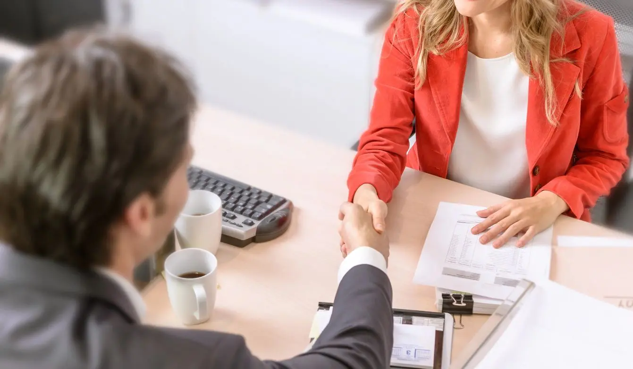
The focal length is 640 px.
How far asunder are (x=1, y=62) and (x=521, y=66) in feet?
3.57

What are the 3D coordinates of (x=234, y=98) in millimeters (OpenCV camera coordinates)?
(-361, -381, 2820)

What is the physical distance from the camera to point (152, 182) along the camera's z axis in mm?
583

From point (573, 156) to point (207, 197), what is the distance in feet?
2.58

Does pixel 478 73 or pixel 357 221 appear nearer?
pixel 357 221

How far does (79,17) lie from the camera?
305cm

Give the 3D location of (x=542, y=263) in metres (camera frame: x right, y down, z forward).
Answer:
(0.36, 0.13, 1.02)

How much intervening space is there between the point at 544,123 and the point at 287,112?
1538 millimetres

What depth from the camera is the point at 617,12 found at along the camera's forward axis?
1.29 metres

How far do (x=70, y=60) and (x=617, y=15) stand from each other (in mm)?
1127

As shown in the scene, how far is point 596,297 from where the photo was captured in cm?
95

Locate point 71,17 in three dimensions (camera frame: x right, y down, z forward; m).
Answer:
(-1.19, -0.81, 3.10)

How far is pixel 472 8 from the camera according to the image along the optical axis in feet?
3.80

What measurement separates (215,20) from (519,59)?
64.8 inches

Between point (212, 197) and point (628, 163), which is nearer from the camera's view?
point (212, 197)

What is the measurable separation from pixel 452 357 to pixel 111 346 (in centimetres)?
48

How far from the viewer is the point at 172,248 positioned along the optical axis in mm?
1011

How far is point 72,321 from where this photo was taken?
1.86 ft

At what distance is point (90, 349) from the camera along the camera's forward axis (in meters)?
0.56

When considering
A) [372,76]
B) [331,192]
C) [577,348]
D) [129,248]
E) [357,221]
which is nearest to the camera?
[129,248]

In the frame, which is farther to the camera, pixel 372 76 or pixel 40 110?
pixel 372 76

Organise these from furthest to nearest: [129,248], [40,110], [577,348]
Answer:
1. [577,348]
2. [129,248]
3. [40,110]

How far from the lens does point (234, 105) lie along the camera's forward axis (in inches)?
112
